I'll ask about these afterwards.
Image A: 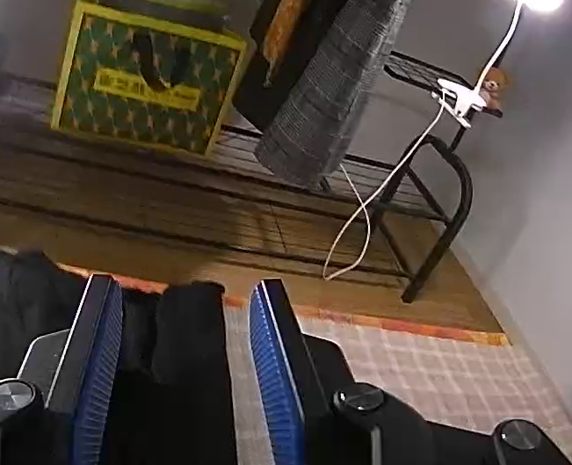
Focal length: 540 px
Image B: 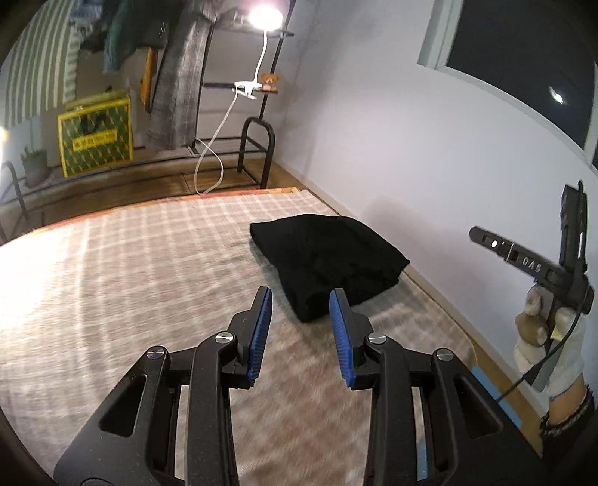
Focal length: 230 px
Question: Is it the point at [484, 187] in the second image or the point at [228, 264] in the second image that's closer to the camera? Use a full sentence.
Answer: Between the point at [484, 187] in the second image and the point at [228, 264] in the second image, the one that comes first in depth is the point at [228, 264] in the second image.

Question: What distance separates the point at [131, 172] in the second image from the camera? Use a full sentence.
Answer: The point at [131, 172] in the second image appears at a camera distance of 0.99 metres.

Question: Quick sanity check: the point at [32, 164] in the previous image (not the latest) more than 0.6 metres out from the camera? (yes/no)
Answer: yes

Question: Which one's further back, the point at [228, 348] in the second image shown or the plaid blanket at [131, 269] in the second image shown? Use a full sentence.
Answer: Between the point at [228, 348] in the second image shown and the plaid blanket at [131, 269] in the second image shown, the greater distance from the camera belongs to the plaid blanket at [131, 269] in the second image shown.

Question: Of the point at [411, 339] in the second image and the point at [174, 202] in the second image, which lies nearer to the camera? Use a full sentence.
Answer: Between the point at [174, 202] in the second image and the point at [411, 339] in the second image, the nearer to the camera turns out to be the point at [411, 339] in the second image.

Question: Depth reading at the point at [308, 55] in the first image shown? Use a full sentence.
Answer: The camera sees the point at [308, 55] in the first image shown at a depth of 0.96 metres.

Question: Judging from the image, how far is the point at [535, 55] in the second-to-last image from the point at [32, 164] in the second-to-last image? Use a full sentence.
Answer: distance from the point at [535, 55] in the second-to-last image to the point at [32, 164] in the second-to-last image is roughly 1.56 metres

